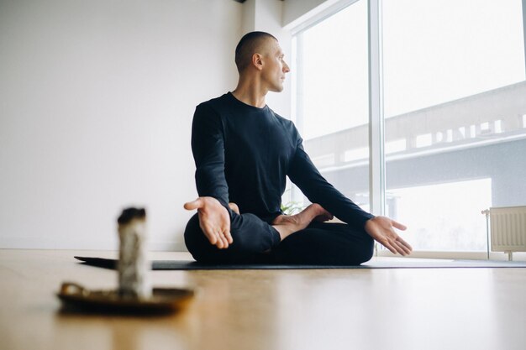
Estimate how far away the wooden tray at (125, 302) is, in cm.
51.7
